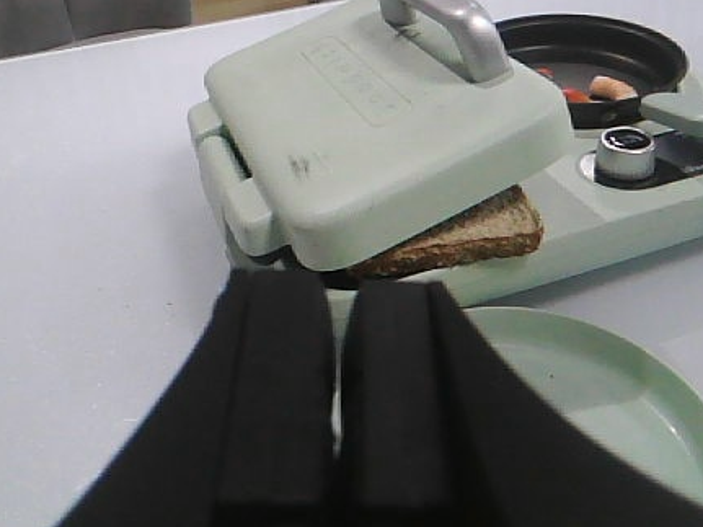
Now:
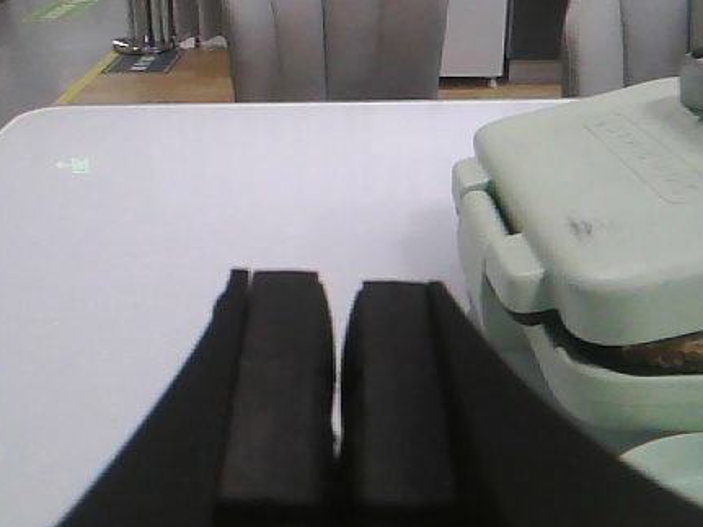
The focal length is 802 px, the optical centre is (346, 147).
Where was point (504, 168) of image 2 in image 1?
[232, 111]
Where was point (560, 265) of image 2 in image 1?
[284, 206]
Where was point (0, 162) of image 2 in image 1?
out of view
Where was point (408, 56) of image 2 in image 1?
out of view
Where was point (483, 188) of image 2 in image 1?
[217, 133]
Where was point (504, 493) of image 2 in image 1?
on the gripper
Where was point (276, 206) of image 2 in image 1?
[18, 178]
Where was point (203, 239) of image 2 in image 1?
out of view
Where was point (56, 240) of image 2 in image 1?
out of view
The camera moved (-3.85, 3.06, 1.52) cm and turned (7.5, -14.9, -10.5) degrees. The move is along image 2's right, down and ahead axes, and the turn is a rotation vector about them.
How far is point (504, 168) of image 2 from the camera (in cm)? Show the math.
In image 1: (232, 111)
Lens distortion: small
Without the rotation = (232, 111) rotated by (-7.5, 14.9, 10.5) degrees = (440, 215)
Parallax in x = 440 - 504 = -64 px
Pixels from centre = 440 - 346 = 94 px
Depth = (focal length * move right - pixels from centre * move ahead) / parallax = (802 * (-3.85) - 94 * 1.52) / (-64) = (-3087.7 - 142.88) / (-64) = -3230.58 / (-64) = 50.5 cm
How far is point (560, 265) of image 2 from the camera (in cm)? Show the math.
In image 1: (284, 206)
Lens distortion: small
Without the rotation = (284, 206) rotated by (-7.5, 14.9, 10.5) degrees = (474, 321)
Parallax in x = 474 - 560 = -86 px
Pixels from centre = 474 - 346 = 128 px
Depth = (focal length * move right - pixels from centre * move ahead) / parallax = (802 * (-3.85) - 128 * 1.52) / (-86) = (-3087.7 - 194.56) / (-86) = -3282.26 / (-86) = 38.2 cm
